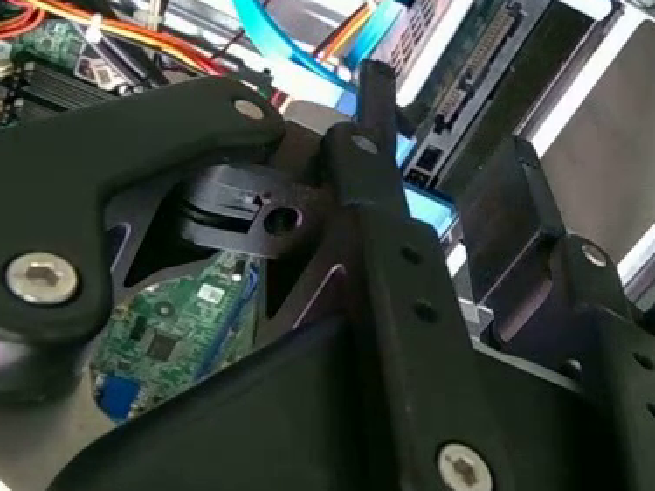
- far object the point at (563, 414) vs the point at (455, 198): the point at (455, 198)
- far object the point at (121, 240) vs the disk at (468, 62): the disk at (468, 62)
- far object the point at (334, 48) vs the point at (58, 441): the point at (334, 48)
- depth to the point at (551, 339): 0.111 metres
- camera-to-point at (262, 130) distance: 0.107 metres
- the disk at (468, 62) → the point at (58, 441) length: 0.143 metres
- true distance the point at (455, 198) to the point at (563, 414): 0.117 metres
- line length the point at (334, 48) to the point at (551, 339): 0.176 metres
